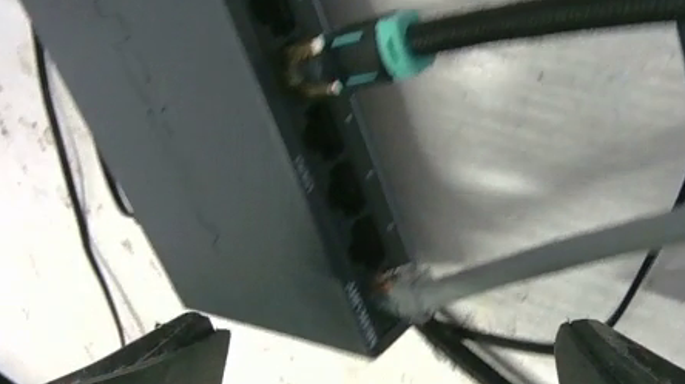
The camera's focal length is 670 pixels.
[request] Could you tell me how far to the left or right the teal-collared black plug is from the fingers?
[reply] 4 mm left.
